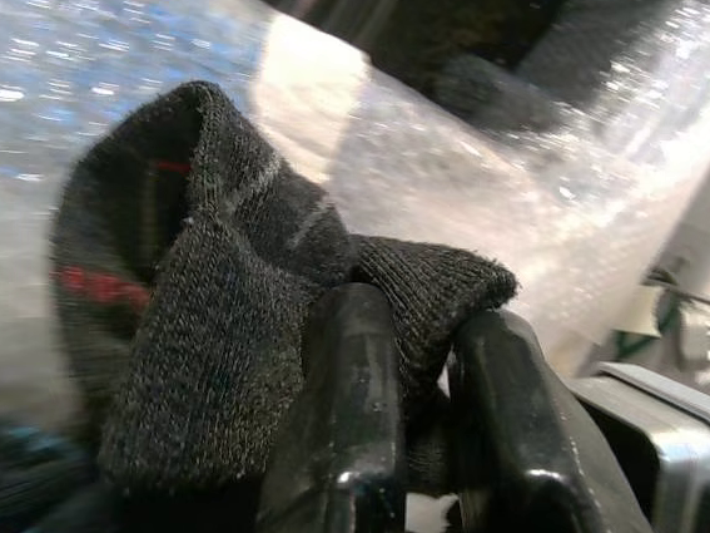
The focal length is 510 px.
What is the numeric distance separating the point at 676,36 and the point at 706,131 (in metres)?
0.051

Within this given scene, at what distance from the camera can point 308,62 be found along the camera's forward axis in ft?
0.466

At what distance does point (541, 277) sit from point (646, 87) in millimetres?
105

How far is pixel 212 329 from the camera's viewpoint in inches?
3.23

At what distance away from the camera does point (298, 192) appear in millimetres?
108

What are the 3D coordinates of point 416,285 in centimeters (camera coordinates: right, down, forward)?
(1.1, 0.3, 8.9)

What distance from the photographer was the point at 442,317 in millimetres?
83

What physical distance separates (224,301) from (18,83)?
2.69 inches

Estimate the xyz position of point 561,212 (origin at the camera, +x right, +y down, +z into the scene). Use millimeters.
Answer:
(96, -25, 232)

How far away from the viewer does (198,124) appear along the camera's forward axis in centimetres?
10.8

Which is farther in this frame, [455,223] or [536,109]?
[536,109]

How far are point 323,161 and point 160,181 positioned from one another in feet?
0.187

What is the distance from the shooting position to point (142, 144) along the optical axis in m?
0.112

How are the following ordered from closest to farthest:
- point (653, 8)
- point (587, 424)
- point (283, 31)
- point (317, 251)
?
point (587, 424) < point (317, 251) < point (283, 31) < point (653, 8)

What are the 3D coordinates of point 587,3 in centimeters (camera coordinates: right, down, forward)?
(13.2, -14.9, 28.1)

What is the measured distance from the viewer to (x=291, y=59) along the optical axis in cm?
13.9

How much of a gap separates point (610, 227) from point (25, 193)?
0.790 ft

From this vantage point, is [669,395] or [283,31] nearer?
[669,395]

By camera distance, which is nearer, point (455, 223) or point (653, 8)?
point (455, 223)

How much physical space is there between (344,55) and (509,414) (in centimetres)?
12.0

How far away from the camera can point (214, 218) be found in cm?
9.1

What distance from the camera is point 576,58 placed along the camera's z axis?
0.264 meters

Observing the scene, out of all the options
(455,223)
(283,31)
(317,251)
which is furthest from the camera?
(455,223)
